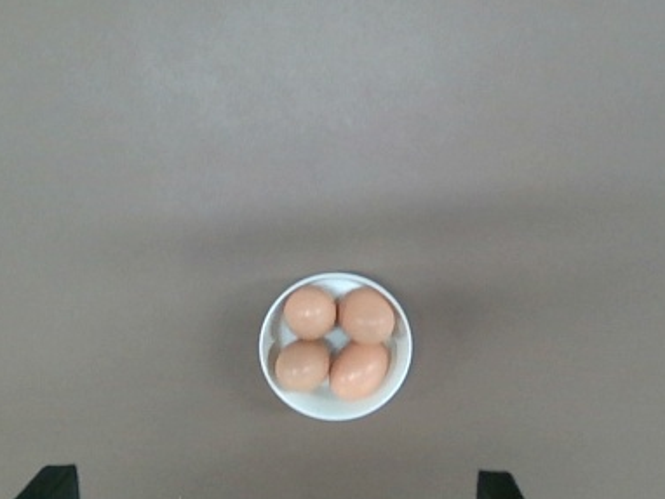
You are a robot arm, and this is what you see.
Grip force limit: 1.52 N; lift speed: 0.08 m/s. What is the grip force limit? 1.52 N
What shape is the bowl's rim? The bowl's rim is round.
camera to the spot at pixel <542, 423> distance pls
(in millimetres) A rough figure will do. 594mm
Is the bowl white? Yes, it's white.
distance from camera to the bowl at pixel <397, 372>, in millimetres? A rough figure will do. 538mm
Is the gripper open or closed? It's open.
